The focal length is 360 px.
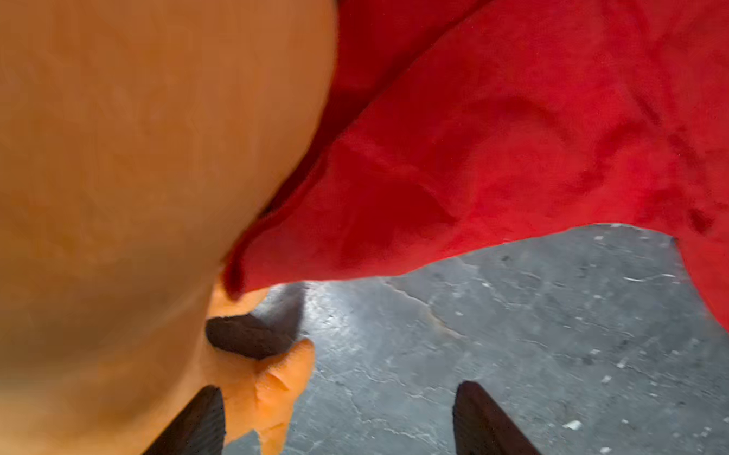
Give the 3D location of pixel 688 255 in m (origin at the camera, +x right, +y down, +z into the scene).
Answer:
(0.170, 0.013, 0.206)

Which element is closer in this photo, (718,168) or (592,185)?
(592,185)

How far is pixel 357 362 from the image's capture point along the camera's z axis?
0.594ft

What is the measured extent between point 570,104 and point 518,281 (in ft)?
0.268

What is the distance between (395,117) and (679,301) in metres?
0.213

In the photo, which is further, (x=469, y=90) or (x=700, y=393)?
(x=700, y=393)

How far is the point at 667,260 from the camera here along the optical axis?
20.7cm

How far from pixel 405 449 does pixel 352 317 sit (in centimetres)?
10.3

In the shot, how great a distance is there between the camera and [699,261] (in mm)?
210

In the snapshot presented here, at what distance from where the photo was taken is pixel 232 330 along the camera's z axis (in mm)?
154

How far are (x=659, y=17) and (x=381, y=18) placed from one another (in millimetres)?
106

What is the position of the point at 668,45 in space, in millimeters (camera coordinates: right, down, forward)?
(116, -65, 144)

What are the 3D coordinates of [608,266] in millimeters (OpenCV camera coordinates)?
(124, 18, 197)

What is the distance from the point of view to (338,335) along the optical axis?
17.1cm

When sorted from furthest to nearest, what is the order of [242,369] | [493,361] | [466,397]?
1. [493,361]
2. [242,369]
3. [466,397]

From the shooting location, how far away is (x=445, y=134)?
0.128 meters

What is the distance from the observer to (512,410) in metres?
0.231

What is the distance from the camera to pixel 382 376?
19.0 centimetres

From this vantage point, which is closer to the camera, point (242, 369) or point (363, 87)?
point (363, 87)

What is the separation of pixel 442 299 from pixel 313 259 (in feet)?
0.242

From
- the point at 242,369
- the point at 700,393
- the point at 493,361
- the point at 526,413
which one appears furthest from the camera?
the point at 700,393

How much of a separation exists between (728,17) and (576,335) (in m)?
0.151

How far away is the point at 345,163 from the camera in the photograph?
0.424 feet
